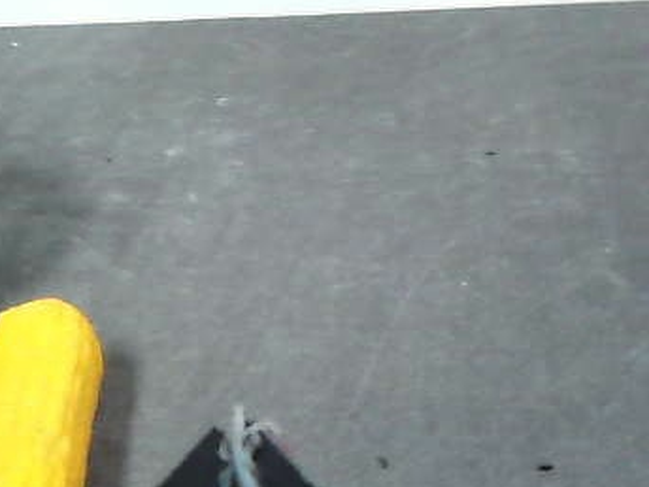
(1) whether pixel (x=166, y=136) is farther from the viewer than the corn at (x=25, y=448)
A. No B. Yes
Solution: B
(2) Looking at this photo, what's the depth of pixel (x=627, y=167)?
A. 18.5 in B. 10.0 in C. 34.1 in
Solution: A
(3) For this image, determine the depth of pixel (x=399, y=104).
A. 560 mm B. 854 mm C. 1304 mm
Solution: A
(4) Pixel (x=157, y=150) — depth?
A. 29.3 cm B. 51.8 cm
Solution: B
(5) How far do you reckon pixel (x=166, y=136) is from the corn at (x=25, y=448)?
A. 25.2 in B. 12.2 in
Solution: B
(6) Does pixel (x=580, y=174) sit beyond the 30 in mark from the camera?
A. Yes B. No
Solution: B
